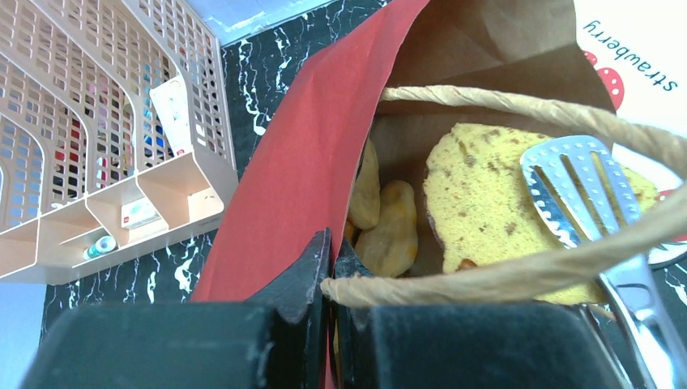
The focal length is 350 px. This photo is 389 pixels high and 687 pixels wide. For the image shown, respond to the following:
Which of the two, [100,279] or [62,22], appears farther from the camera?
[100,279]

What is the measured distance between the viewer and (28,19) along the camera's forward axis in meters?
0.436

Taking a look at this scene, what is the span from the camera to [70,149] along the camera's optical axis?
0.521 meters

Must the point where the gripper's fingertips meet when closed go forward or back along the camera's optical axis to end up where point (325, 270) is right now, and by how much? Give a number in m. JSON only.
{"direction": "back", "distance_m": 0.044}

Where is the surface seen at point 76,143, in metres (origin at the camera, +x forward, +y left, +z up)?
(0.535, 0.403, 0.085)

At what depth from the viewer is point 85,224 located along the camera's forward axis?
49.1cm

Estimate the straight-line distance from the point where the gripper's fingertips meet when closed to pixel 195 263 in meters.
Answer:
0.363

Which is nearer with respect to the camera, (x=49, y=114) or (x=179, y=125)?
(x=179, y=125)

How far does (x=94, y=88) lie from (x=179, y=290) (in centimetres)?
31.7

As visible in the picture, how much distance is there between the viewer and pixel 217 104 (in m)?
0.493

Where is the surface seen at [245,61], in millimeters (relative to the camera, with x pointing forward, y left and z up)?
(532, 141, 209)

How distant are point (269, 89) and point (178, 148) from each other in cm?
14.9

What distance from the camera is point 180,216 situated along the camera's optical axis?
0.462 metres

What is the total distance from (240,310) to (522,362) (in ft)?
0.089

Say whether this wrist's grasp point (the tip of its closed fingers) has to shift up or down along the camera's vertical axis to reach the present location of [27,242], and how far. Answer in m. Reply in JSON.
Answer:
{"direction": "down", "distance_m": 0.046}

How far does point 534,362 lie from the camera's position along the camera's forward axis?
1.19 inches

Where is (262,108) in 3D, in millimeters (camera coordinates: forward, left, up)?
(495, 106, 127)

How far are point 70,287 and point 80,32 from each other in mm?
360

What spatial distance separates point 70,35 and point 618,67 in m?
0.588

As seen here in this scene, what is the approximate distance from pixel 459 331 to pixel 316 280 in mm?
63

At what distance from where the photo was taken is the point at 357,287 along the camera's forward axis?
86mm

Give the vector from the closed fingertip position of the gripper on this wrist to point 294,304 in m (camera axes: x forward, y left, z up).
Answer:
(-0.073, 0.007, -0.004)

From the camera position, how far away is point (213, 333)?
3.3 cm

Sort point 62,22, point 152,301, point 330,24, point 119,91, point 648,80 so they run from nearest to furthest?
1. point 648,80
2. point 62,22
3. point 152,301
4. point 330,24
5. point 119,91

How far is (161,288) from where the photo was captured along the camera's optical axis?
0.462 meters

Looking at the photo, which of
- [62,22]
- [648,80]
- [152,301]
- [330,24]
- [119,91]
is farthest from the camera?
[119,91]
